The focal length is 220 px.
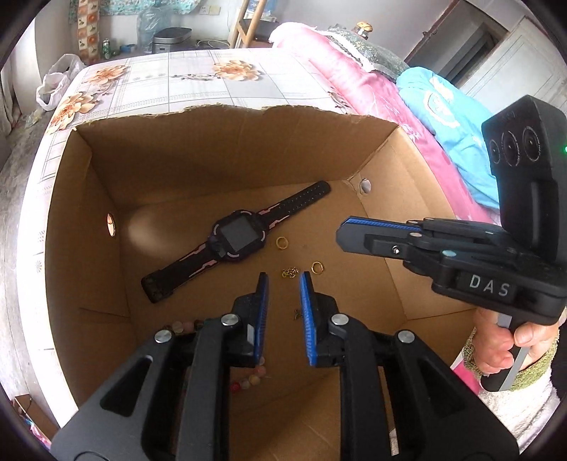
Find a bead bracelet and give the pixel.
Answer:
(184, 325)

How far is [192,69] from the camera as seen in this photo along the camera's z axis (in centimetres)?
31.3

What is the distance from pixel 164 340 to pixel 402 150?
0.261 metres

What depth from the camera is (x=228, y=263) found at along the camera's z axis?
194 millimetres

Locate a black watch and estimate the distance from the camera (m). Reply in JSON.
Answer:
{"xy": [241, 238], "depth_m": 0.194}

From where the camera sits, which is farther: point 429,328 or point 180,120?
point 429,328

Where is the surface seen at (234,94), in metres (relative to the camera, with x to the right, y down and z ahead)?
(-0.084, -0.219, 0.308)

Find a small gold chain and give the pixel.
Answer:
[291, 272]

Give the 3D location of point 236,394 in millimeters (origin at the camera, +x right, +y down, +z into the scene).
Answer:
(-42, 147, 145)

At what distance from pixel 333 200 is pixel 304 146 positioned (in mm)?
96

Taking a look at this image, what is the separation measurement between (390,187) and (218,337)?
0.243 metres

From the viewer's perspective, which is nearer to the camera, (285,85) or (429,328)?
(429,328)

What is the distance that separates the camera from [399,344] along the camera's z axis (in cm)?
6.1

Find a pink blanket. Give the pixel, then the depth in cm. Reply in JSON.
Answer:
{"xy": [354, 85], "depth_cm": 42.0}

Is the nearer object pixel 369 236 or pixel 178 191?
pixel 369 236

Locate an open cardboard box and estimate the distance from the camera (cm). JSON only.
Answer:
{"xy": [213, 149], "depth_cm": 15.8}

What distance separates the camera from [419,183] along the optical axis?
199 millimetres

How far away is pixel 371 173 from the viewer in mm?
260

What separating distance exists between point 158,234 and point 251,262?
0.093 meters

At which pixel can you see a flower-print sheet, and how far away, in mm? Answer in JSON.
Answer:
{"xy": [198, 78], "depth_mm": 303}

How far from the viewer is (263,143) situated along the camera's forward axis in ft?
0.570

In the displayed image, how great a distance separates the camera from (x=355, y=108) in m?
0.417

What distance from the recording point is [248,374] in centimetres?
15.7
